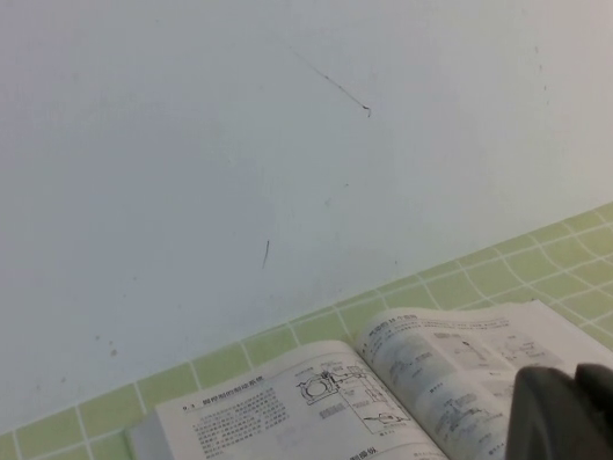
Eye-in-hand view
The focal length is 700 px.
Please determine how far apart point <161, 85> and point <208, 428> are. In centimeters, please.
About 26.5 centimeters.
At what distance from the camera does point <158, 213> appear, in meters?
About 0.559 meters.
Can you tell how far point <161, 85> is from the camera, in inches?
About 20.3 inches.
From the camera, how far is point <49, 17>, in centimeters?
About 45.6 centimeters.
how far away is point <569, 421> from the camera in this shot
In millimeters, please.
About 91 millimeters.
